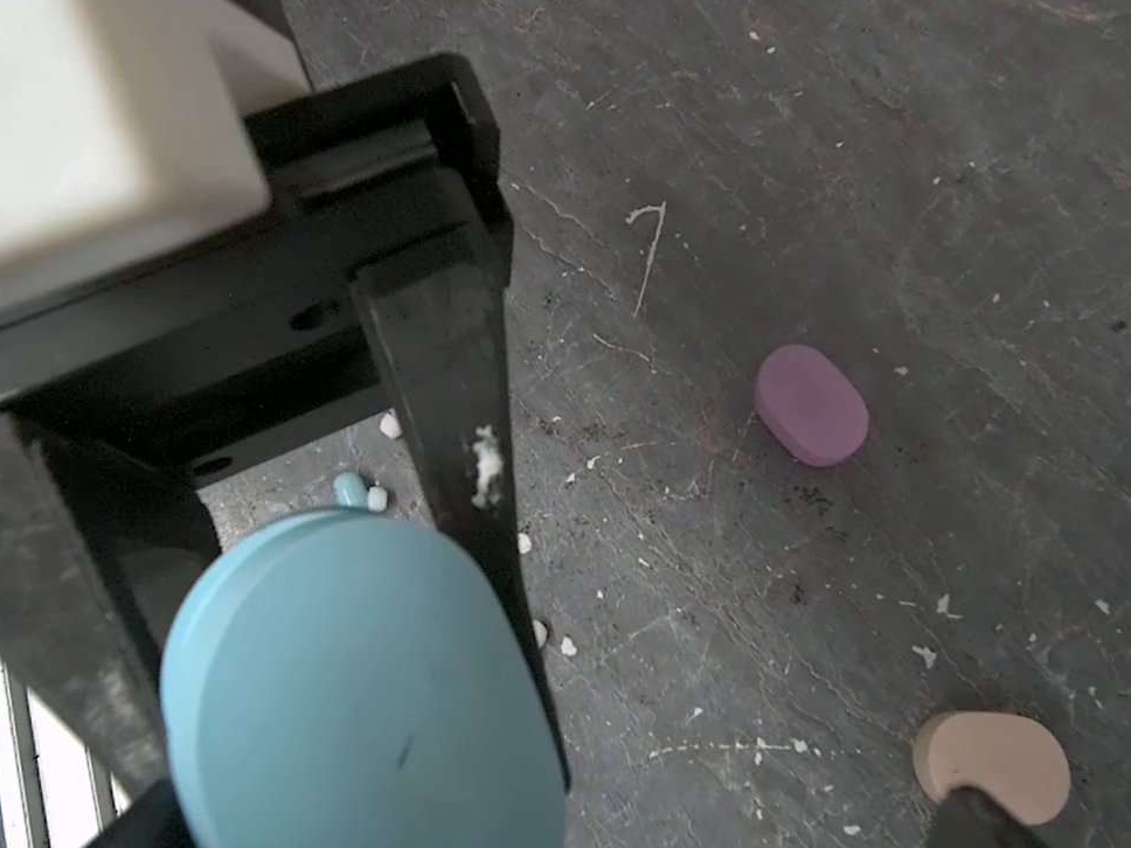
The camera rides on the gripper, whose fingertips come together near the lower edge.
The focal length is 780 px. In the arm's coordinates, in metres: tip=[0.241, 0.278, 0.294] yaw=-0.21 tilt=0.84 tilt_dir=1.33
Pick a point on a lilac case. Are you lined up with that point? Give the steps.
Lilac case: pixel (807, 407)
Going straight down, the gripper lands at: (584, 817)
Gap right in the image ~ 0.116 m
Gap up in the image ~ 0.140 m
Image right, in the arm's axes = (cos(yaw), sin(yaw)) = (cos(-0.21), sin(-0.21)) = (0.978, -0.208)
Image up, in the arm's axes = (-sin(yaw), cos(yaw)) = (0.208, 0.978)
Move = gap right * image right + gap up * image up = 0.116 * (0.978, -0.208) + 0.140 * (0.208, 0.978) = (0.143, 0.113) m
Goal = tip + move = (0.241, 0.278) + (0.143, 0.113) = (0.384, 0.391) m
Length of the move = sqrt(0.143**2 + 0.113**2) = 0.182 m
Lined up (within 0.02 m)? 0.182 >= 0.02, so no
